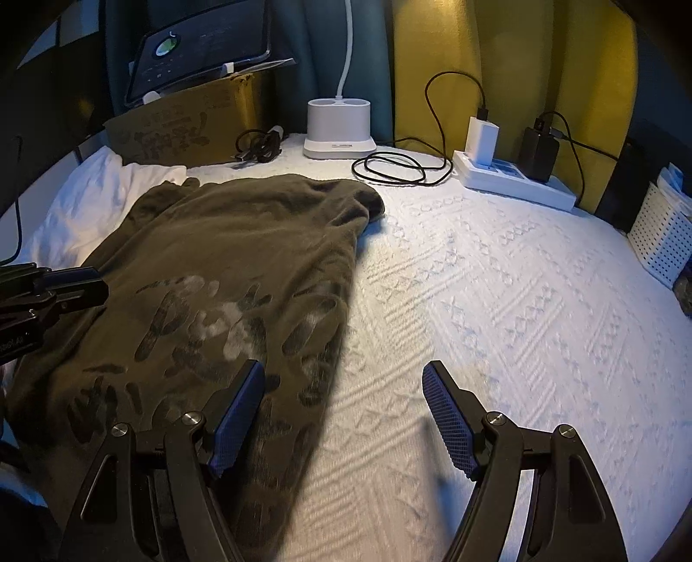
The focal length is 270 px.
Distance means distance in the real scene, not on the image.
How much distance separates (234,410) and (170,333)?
7.8cm

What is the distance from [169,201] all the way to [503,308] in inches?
12.15

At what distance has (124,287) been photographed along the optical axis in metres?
0.144

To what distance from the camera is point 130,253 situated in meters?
0.169

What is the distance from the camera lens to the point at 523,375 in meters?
0.131

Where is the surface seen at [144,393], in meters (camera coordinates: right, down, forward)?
(-0.102, 0.050, 0.101)

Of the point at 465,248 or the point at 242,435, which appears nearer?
the point at 242,435

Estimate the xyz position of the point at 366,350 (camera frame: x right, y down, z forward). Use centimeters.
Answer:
(1.2, 3.1, 14.9)

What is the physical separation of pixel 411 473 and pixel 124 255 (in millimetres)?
257

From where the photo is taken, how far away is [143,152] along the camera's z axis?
0.949ft

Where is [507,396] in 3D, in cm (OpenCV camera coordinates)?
(9.4, 5.8, 12.4)

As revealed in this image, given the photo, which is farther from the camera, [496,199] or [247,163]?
[247,163]

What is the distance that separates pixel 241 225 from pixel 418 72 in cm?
31.0

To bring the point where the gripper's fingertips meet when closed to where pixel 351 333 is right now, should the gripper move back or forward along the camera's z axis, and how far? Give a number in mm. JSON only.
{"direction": "forward", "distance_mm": 26}

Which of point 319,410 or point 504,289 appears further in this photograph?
point 504,289

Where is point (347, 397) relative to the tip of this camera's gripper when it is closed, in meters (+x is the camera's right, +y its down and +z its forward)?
(0.001, 0.017, 0.001)

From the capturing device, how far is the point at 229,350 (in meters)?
0.125

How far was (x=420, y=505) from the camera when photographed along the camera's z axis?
0.092 m

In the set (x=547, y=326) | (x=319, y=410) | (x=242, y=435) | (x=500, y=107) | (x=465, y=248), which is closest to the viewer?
(x=242, y=435)

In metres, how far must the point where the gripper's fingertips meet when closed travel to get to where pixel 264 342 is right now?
0.043

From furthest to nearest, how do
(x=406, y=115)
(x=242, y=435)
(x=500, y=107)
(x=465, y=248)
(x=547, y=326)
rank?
(x=406, y=115) → (x=500, y=107) → (x=465, y=248) → (x=547, y=326) → (x=242, y=435)

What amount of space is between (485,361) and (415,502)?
0.090 m

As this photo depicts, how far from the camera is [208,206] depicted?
0.682ft

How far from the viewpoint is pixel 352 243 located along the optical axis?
175 millimetres

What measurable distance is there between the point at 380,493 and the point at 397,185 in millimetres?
282

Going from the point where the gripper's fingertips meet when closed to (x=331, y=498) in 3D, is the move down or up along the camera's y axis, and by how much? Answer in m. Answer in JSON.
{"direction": "down", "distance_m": 0.058}

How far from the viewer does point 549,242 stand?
21.6cm
